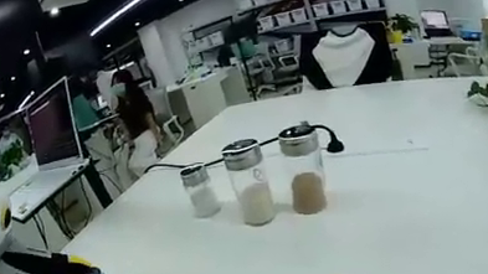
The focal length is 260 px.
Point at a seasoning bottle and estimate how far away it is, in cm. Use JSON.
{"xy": [241, 155], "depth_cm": 34.5}
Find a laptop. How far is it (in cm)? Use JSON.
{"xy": [49, 114], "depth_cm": 65.2}
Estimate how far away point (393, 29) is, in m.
2.23
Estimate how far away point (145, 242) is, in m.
0.44
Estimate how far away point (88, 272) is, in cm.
26.1
